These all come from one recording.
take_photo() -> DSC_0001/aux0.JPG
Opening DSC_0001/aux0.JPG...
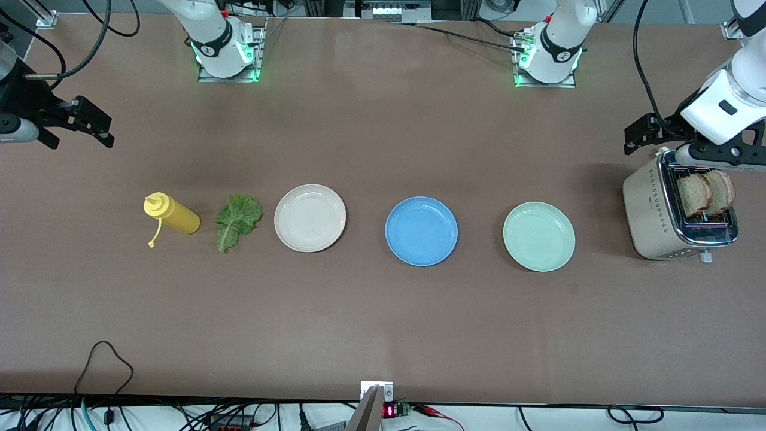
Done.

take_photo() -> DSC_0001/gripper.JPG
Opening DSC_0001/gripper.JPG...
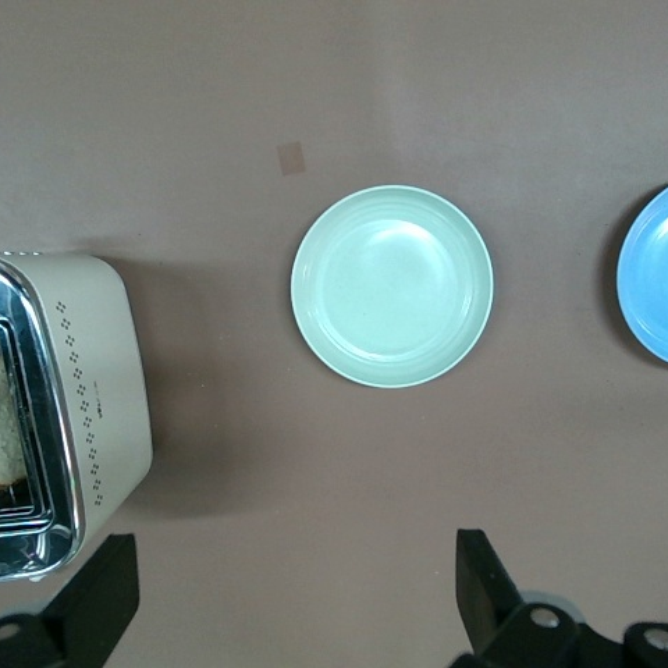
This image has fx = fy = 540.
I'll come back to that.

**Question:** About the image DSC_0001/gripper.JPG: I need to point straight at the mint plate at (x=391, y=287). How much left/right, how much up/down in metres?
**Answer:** 0.068 m to the right and 0.082 m up.

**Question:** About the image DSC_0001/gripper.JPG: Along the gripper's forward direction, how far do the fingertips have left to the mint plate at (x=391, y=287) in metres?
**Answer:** About 0.392 m along the axis.

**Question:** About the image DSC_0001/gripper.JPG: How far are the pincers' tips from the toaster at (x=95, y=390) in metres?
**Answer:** 0.334 m.

